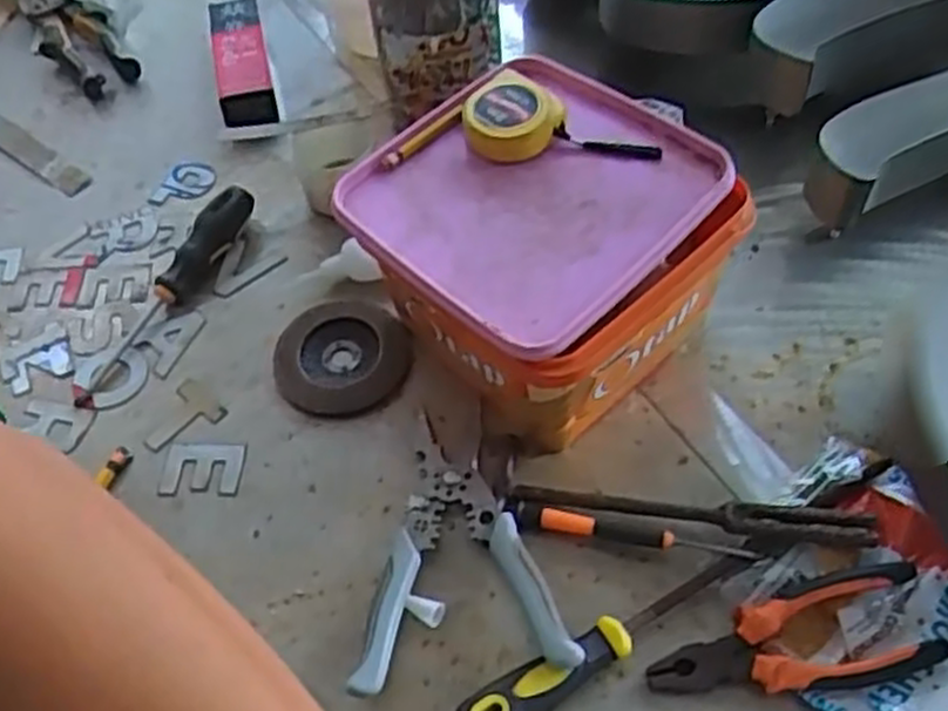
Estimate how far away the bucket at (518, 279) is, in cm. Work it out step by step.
Edges: (436, 355), (703, 134)
True span parallel to the image plane ≈ 22.7 cm
Span in pixels = √((703 - 436)² + (355 - 134)²) = 347 px
Focal length ≈ 930 px
Distance from the camera = focal length · true span / span in pixels = 930 · 22.7 / 347 = 60.8 cm
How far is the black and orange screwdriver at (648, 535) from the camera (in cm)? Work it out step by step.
Edges: (515, 515), (756, 552)
True span parallel to the image plane ≈ 14.7 cm
Span in pixels = √((756 - 515)² + (552 - 515)²) = 244 px
Distance from the camera = focal length · true span / span in pixels = 930 · 14.7 / 244 = 56.0 cm
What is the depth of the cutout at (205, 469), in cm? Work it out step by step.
Edges: (162, 469), (242, 469)
True span parallel to the image plane ≈ 5.3 cm
Span in pixels = 242 - 162 = 80 px
Distance from the camera = focal length · true span / span in pixels = 930 · 5.3 / 80 = 61.6 cm
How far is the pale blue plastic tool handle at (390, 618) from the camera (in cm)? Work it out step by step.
Edges: (409, 532), (352, 694)
True span parallel to the image plane ≈ 10.0 cm
Span in pixels = √((409 - 352)² + (694 - 532)²) = 172 px
Distance from the camera = focal length · true span / span in pixels = 930 · 10.0 / 172 = 54.1 cm
